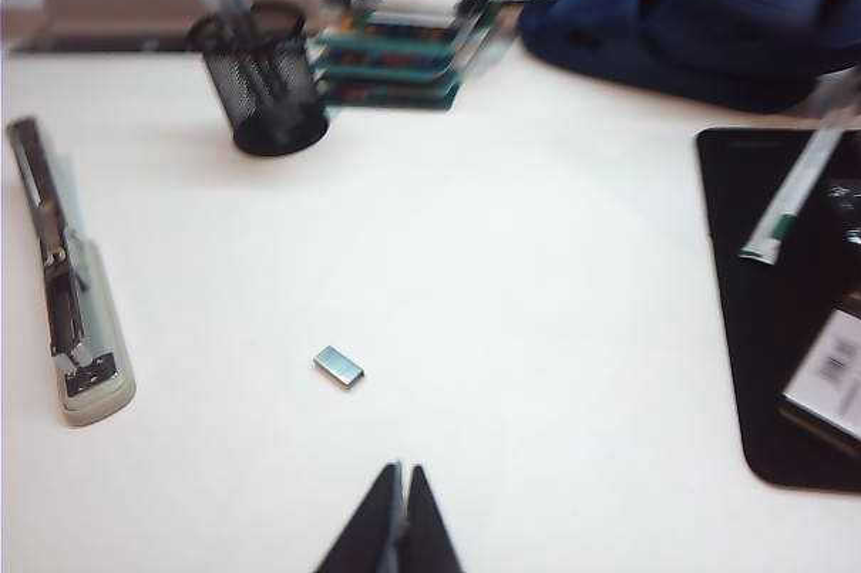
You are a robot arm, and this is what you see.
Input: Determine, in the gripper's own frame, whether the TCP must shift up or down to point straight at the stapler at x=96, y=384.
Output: You'd move down.
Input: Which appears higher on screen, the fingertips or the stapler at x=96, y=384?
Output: In the camera image, the stapler at x=96, y=384 appears higher than the fingertips.
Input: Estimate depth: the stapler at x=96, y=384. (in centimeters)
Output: About 36.7 cm.
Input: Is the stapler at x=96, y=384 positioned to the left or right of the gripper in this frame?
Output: The answer is left.
